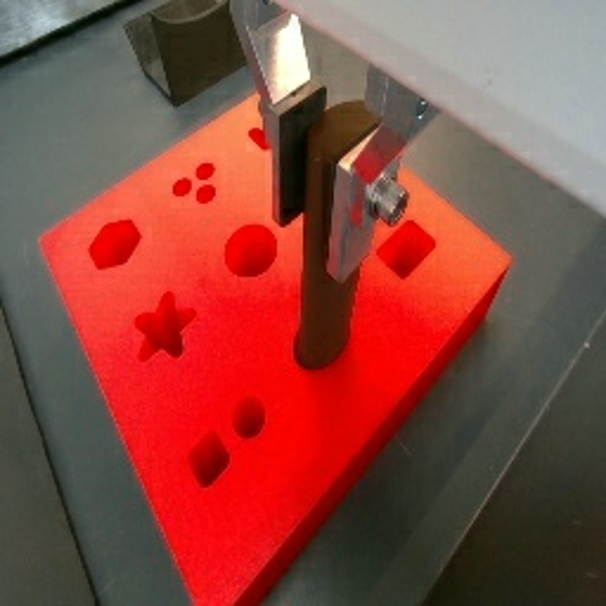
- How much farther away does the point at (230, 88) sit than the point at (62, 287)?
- 7.7 inches
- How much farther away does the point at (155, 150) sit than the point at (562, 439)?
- 7.1 inches
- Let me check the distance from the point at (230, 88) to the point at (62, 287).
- 10.8 inches
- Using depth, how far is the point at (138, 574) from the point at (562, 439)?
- 9.4 inches
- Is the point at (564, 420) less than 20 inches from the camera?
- yes
